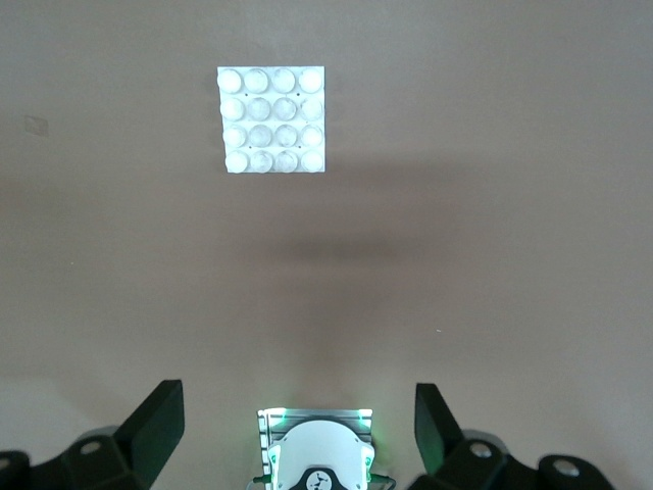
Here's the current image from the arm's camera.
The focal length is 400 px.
Question: How far back from the lens is pixel (6, 164)? Round it.
Answer: ~52 centimeters

Question: Range to pixel (134, 258)? Round it.
Answer: ~57 centimeters

Question: Judging by depth only, is pixel (474, 247) nearer to the viewer than pixel (431, 76)? (Y/N)
Answer: N

Question: How far away does pixel (612, 17) sit from the point where this was shot? Round it.
Answer: ~45 centimeters

Question: Judging from the image, how far is pixel (612, 17) from pixel (209, 27)? Round it.
Answer: ~46 centimeters

Question: Where along the depth axis is pixel (213, 144), counting from the camera? Round it.
Answer: ~51 centimeters

Question: Looking at this photo, what's the depth of pixel (209, 27)? Round it.
Answer: ~46 centimeters

Question: Based on this photo, what's the distance between pixel (474, 247) and pixel (213, 144)? Round it.
Answer: ~38 centimeters

